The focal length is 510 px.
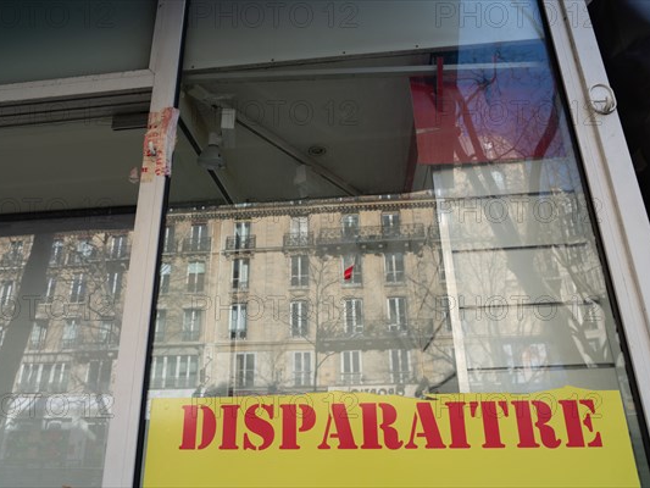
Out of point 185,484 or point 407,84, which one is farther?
point 407,84

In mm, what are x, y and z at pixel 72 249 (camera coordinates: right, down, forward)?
(-1102, 24, 2191)

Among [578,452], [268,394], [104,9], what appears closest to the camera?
[578,452]

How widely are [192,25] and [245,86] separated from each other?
0.73 feet

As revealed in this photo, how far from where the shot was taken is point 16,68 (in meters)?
1.46

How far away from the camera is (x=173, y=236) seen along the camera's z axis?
4.31ft

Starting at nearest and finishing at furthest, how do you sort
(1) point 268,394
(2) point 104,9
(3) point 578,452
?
(3) point 578,452 → (1) point 268,394 → (2) point 104,9

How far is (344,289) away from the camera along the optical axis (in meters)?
1.72

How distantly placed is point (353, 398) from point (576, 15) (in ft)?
3.57

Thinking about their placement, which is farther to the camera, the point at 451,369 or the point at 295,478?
the point at 451,369

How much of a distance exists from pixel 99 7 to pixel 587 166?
144 centimetres

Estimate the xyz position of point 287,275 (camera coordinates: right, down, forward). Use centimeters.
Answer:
(-12, 10, 163)

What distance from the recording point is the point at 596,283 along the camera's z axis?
1.11 metres

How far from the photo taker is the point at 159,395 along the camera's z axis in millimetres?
1084

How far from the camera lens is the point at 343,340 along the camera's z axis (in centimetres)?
157

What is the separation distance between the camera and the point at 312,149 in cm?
204

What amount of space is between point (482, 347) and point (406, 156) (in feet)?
2.62

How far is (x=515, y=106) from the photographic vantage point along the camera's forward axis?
4.60ft

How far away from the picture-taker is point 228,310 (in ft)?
5.00

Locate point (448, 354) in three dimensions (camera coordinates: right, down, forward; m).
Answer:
(0.34, 0.30, 1.40)

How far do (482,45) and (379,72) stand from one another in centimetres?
30

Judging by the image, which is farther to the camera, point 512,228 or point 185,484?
point 512,228

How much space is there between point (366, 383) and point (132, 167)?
38.9 inches
